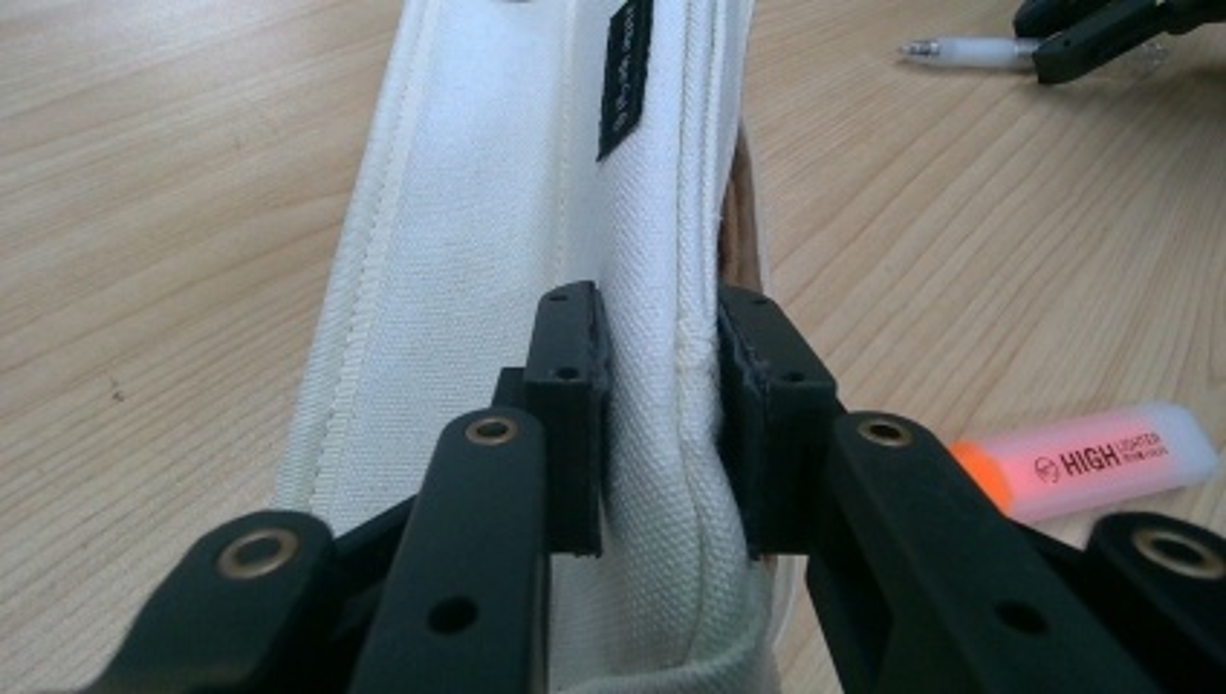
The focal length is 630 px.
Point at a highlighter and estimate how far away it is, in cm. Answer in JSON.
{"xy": [1079, 464], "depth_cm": 17.5}
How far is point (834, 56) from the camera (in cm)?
25.7
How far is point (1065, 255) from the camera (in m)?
0.23
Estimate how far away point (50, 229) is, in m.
0.16
